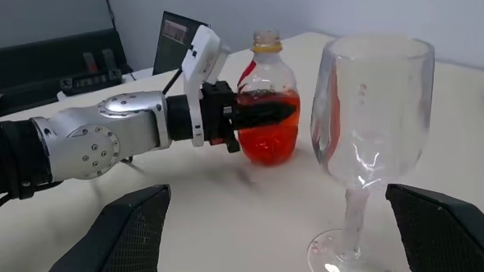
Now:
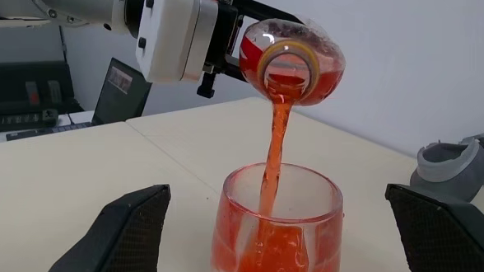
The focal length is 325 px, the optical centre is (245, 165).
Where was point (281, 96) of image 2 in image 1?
moved
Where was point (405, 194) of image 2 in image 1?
on the gripper
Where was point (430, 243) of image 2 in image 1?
on the gripper
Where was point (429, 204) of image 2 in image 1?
on the gripper
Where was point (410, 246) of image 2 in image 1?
on the gripper
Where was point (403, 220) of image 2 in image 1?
on the gripper
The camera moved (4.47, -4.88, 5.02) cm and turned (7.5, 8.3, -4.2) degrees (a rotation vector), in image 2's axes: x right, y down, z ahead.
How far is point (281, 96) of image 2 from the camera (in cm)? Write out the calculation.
In image 1: it moved, so can't triangulate
Depth ≈ 17.1 cm
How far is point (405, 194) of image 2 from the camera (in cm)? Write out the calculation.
In image 1: it moves with the camera, so can't triangulate
Depth ≈ 9.2 cm
